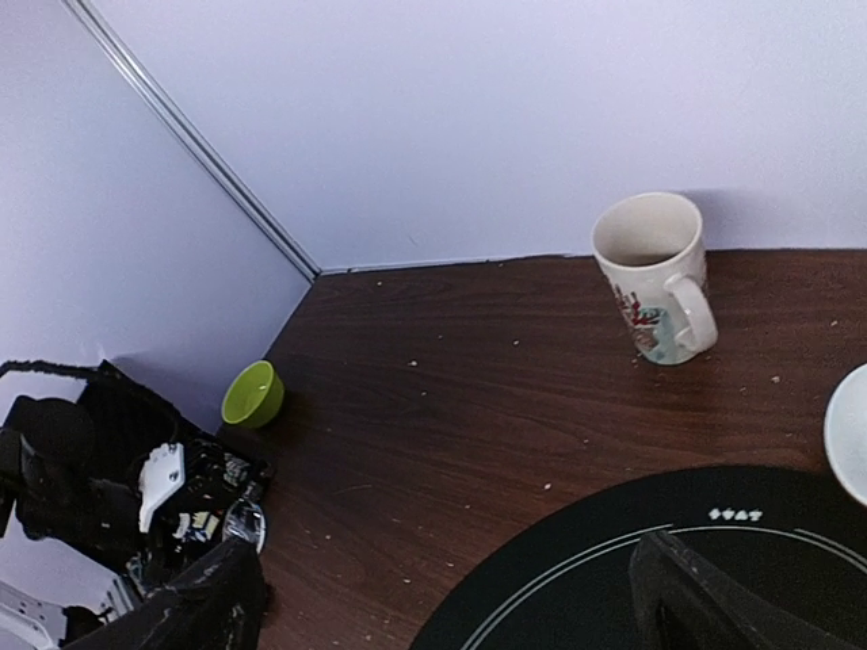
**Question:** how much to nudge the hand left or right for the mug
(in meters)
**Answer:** Right by 0.18 m.

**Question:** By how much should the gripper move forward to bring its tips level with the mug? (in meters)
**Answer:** About 0.30 m.

